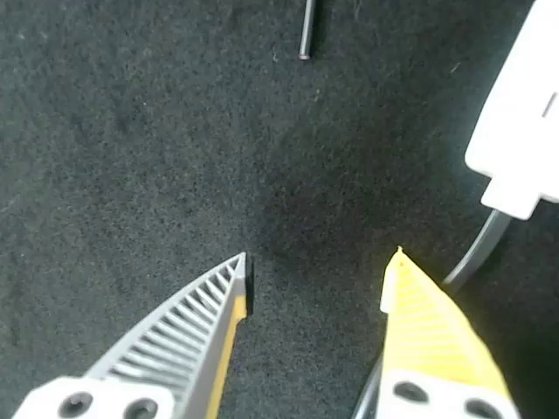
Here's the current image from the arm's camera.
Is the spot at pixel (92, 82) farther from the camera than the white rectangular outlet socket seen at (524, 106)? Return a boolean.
True
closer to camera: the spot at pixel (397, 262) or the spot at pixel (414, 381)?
The spot at pixel (414, 381)
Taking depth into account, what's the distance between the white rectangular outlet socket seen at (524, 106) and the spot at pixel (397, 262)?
Roughly 5.1 cm
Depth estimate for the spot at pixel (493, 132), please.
Roughly 9.9 cm
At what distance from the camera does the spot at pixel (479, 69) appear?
Roughly 10.8 cm
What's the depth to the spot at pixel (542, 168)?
Roughly 9.3 cm
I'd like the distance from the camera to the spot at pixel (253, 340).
Roughly 13.8 cm
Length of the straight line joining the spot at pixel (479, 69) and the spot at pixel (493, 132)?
Roughly 2.1 cm
